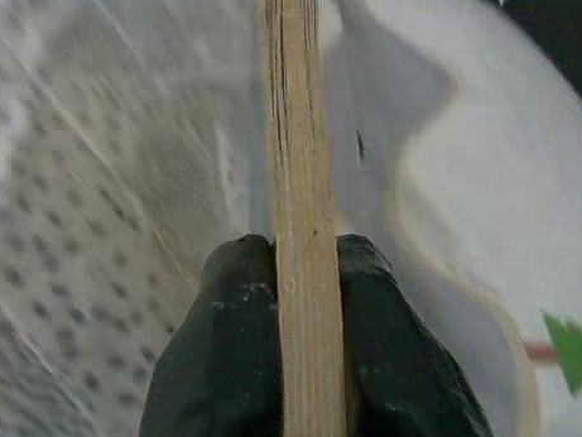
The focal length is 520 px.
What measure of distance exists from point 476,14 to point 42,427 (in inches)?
17.44

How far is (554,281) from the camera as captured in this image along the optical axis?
0.922 feet

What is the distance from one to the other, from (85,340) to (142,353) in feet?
0.089

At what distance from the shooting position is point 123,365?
0.707 ft

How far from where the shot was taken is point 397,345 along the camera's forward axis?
0.205 feet

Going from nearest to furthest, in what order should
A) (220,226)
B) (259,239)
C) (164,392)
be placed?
(164,392)
(259,239)
(220,226)

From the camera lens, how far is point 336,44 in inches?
17.45

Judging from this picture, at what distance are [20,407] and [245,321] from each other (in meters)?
0.157

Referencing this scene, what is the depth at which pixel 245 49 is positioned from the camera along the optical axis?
0.489 meters

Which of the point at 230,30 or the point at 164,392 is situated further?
the point at 230,30

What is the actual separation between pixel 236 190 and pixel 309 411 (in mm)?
298

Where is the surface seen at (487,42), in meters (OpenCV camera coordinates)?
(0.153, -0.138, 0.413)

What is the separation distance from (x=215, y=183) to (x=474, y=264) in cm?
16.8

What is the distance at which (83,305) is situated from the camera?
0.218 metres

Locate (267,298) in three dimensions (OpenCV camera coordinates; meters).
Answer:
(-0.003, 0.011, 0.069)

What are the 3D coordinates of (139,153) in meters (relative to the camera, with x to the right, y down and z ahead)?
(-0.091, -0.039, 0.302)

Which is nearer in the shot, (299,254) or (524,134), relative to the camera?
(299,254)

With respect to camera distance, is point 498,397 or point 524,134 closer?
point 498,397

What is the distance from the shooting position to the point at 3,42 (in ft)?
0.896

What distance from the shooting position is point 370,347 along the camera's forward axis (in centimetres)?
6.2

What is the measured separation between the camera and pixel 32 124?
0.254 meters

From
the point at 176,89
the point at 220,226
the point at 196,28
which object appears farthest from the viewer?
the point at 196,28

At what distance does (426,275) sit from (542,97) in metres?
0.171
